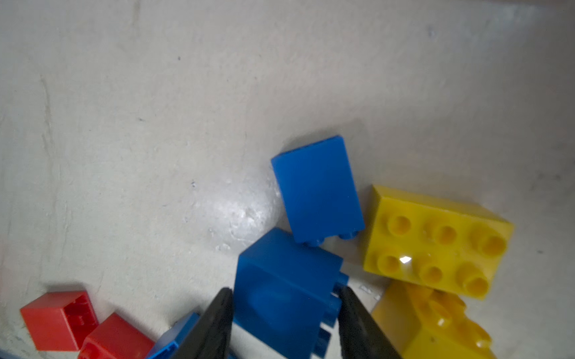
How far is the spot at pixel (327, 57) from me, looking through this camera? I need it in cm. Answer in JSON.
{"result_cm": 9.9}
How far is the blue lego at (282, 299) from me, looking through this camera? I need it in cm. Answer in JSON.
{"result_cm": 8.7}
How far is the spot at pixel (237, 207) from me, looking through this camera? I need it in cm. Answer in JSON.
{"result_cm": 12.4}
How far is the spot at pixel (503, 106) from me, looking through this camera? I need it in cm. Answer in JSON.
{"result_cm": 9.2}
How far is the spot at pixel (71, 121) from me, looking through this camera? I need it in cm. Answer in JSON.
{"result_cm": 13.0}
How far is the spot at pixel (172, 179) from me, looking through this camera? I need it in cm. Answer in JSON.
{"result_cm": 12.7}
